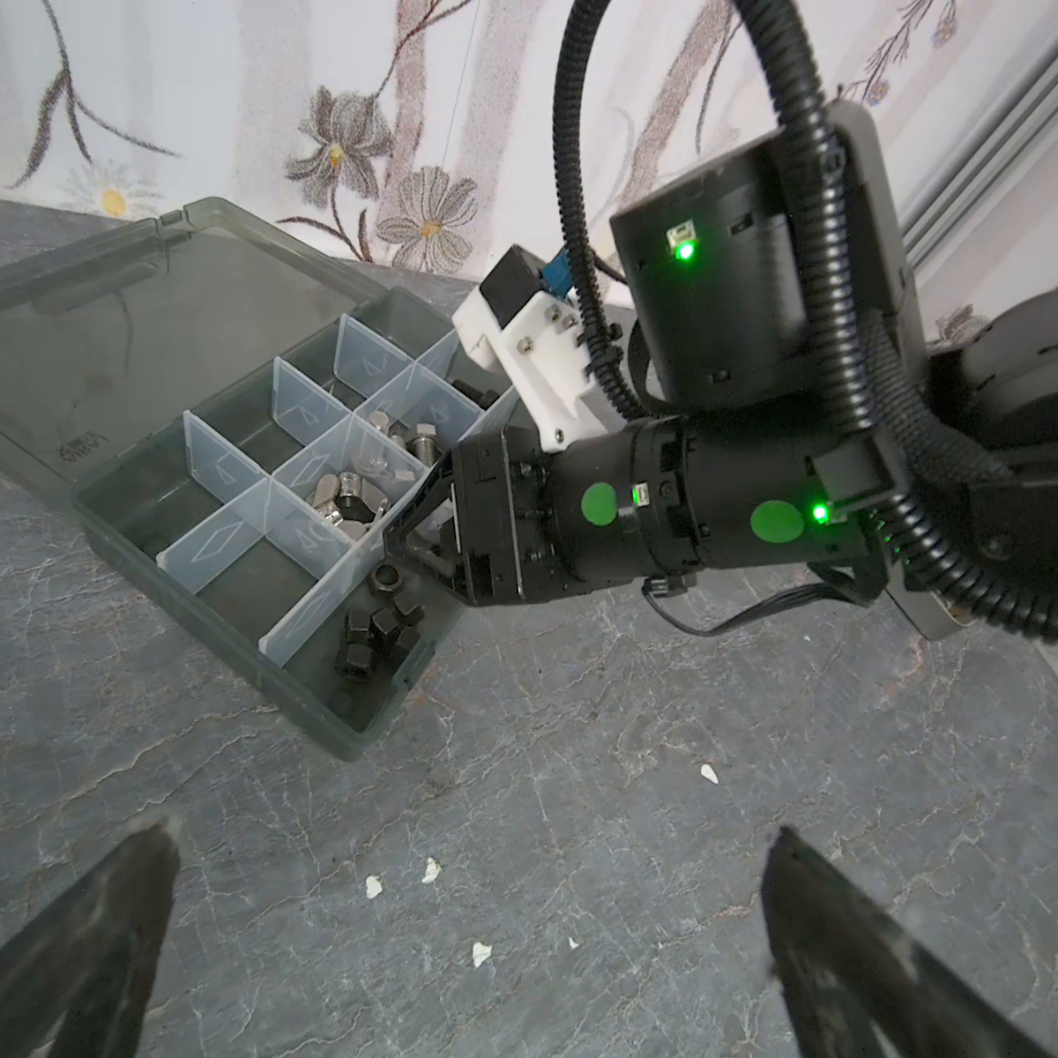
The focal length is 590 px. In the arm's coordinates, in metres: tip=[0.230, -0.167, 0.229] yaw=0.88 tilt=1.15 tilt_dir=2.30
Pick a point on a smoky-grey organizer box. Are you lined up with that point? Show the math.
Smoky-grey organizer box: pixel (167, 368)
Where the gripper would land if it went straight down: (300, 960)
Offset right in the image ≈ -0.143 m
Offset up in the image ≈ 0.325 m
Image right, in the arm's axes = (cos(yaw), sin(yaw)) = (cos(0.88), sin(0.88)) = (0.637, 0.771)
Image up, in the arm's axes = (-sin(yaw), cos(yaw)) = (-0.771, 0.637)
Move = offset right × image right + offset up × image up = -0.143 × (0.637, 0.771) + 0.325 × (-0.771, 0.637) = (-0.342, 0.097) m
Target = tip + move = (0.230, -0.167) + (-0.342, 0.097) = (-0.112, -0.070) m
Length of the move = √((-0.342)² + 0.097²) = 0.355 m
Lined up (within 0.02 m)? 0.355 ≥ 0.02, so no
